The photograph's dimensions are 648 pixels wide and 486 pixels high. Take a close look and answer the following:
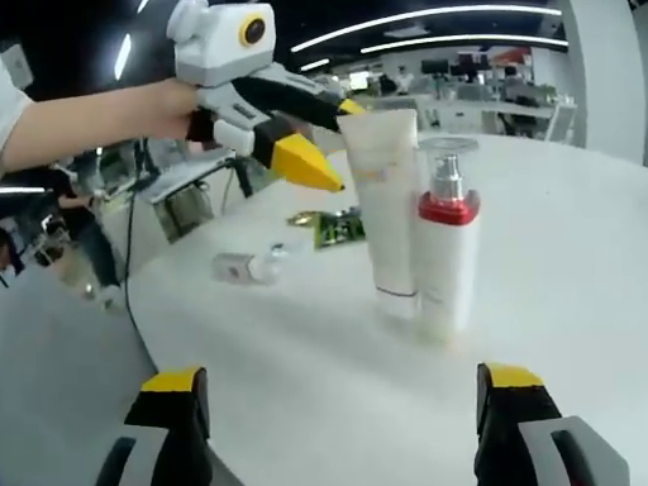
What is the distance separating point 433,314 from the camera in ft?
0.664

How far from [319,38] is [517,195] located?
18.449ft

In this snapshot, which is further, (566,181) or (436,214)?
(566,181)

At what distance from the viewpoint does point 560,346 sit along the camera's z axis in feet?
0.514

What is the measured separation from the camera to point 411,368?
7.79 inches

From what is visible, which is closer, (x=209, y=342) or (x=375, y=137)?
(x=375, y=137)

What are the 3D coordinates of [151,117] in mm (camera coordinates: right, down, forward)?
(-160, -116, 189)

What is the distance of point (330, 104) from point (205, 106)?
0.338 ft

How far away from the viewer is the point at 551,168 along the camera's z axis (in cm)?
47.9

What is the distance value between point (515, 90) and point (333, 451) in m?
3.804

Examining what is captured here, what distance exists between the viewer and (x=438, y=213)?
0.155 m

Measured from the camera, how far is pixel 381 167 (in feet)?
0.599

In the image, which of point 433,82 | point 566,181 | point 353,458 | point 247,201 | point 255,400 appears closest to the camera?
point 353,458

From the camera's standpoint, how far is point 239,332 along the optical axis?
0.285 m

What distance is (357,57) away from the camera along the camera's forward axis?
4756 mm

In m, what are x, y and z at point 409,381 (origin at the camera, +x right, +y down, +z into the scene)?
(0.068, 0.112, 0.188)

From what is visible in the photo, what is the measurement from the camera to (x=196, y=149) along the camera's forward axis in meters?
0.796

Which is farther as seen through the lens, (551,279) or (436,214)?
(551,279)

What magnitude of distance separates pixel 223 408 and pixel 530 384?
0.239 m

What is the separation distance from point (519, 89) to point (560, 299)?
3.576 metres

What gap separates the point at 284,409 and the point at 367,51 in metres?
6.255

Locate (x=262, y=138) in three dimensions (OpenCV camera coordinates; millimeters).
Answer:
(-41, -69, 166)

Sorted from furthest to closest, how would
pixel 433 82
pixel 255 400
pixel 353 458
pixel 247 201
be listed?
1. pixel 433 82
2. pixel 247 201
3. pixel 255 400
4. pixel 353 458
